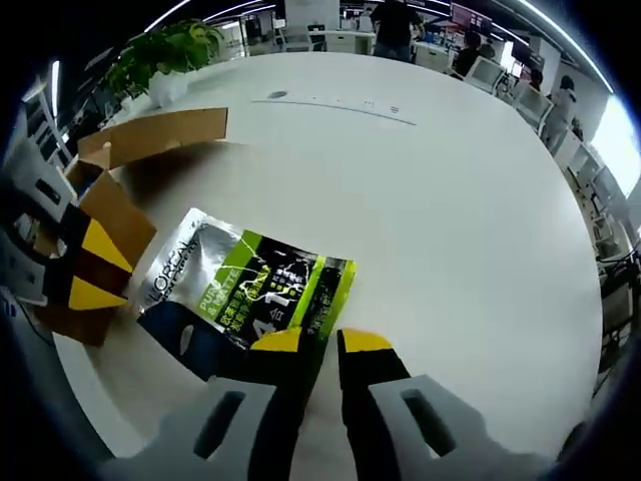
The distance of the spot at pixel (430, 279) from the pouch located at (240, 276) is about 138 mm.
Seen from the camera, the pouch located at (240, 276) lies at a depth of 142 mm.
In this image, the depth of the spot at pixel (407, 184) is roughly 187 mm.
Between the spot at pixel (430, 279) and the spot at pixel (378, 409), the one that comes first in depth is the spot at pixel (378, 409).
Measured from the camera, the farther of the spot at pixel (413, 340) and the spot at pixel (479, 175) is the spot at pixel (479, 175).
The spot at pixel (200, 276) lies at roughly 142 mm from the camera.
The estimated depth of the spot at pixel (241, 349) from the camera is 116 mm.
